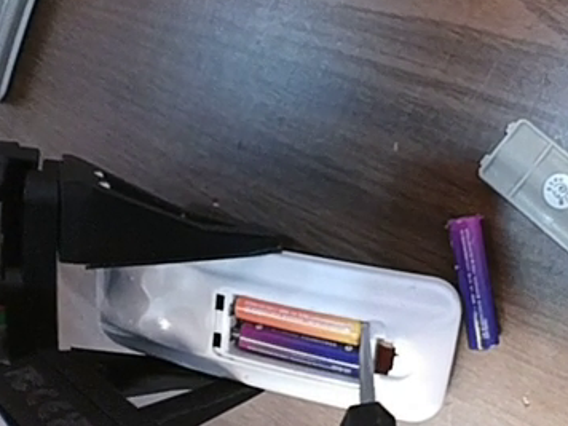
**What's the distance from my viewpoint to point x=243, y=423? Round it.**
8 inches

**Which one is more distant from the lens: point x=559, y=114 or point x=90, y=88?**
point x=90, y=88

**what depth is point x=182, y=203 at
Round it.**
9 inches

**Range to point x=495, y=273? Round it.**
7 inches

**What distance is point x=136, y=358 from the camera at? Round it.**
7 inches

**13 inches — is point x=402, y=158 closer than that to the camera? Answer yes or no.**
yes

